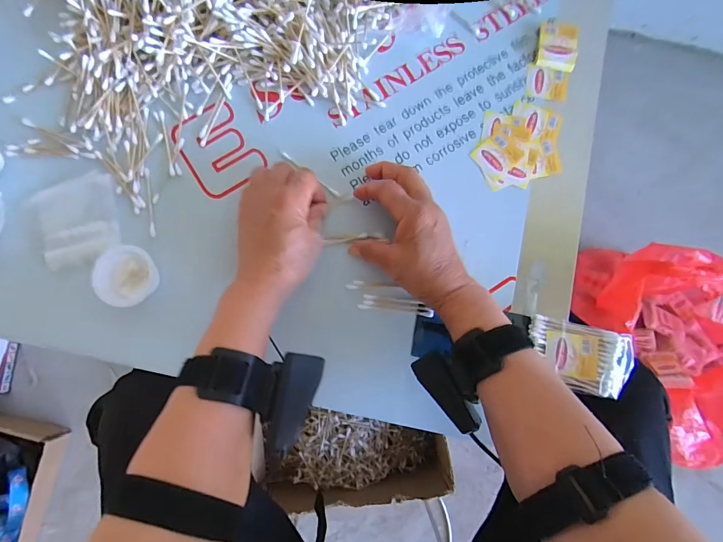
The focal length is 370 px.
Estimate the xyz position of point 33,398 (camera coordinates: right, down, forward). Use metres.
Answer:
(-0.702, 0.273, 0.794)

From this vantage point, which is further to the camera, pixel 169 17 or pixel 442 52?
pixel 442 52

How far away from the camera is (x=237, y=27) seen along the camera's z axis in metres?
0.347

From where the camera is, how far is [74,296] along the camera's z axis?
1.156 ft

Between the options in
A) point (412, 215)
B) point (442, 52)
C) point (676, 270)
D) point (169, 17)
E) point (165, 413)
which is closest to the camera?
point (165, 413)

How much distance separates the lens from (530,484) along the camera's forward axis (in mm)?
234

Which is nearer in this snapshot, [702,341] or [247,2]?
[247,2]

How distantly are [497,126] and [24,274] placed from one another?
0.488 m

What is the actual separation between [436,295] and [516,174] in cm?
17.1

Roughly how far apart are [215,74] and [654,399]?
0.518 m

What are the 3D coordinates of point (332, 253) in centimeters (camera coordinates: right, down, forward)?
(-2.9, -1.7, 36.7)

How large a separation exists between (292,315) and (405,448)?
0.485 meters

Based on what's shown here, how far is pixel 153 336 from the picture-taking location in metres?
0.360

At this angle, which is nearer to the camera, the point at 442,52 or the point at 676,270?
the point at 442,52

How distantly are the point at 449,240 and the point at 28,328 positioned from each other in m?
0.394

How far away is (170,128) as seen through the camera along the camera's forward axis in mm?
379

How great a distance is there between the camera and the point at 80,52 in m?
0.365

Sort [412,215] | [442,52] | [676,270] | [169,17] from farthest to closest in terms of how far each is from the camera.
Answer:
[676,270], [442,52], [169,17], [412,215]

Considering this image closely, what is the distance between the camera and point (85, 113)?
371mm

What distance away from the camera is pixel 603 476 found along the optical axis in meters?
0.209

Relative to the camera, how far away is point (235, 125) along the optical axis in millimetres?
383

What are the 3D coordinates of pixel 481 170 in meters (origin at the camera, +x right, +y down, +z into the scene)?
(0.124, -0.104, 0.384)

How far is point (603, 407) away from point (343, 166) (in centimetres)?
33.3
